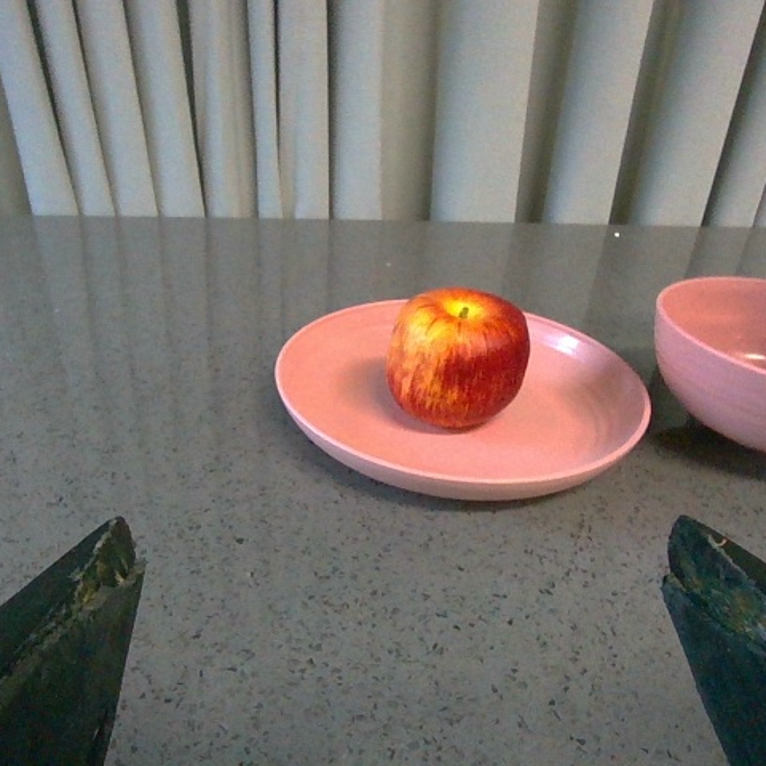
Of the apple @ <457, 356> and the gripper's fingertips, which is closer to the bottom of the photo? the gripper's fingertips
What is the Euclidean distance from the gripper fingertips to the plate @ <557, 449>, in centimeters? 24.0 centimetres
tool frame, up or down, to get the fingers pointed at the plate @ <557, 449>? down
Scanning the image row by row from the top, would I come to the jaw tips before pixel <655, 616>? yes
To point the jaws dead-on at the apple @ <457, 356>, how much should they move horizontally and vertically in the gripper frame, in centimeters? 4.8 centimetres right, 6.3 centimetres down
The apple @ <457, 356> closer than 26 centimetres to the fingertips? yes
